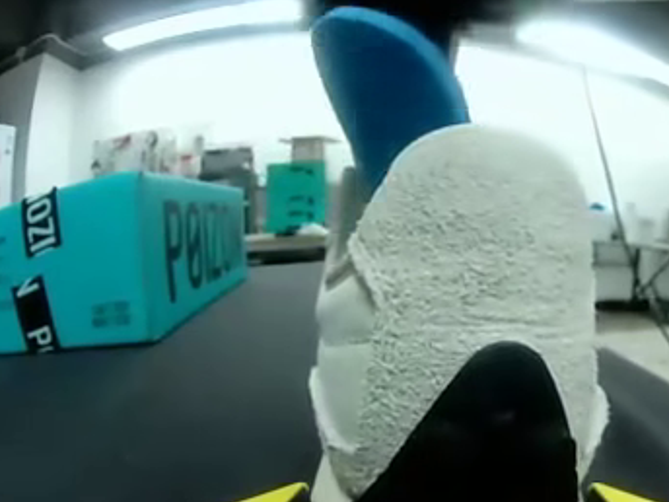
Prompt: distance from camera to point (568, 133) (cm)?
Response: 307.4 cm.

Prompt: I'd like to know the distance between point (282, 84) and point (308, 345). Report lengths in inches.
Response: 125.0 in.

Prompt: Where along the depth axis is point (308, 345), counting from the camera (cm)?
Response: 33.4 cm.

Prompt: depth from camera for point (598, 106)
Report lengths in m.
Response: 3.075 m.

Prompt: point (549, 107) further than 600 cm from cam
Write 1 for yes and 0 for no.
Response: 0

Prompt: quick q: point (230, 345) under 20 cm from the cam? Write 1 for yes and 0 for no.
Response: 0

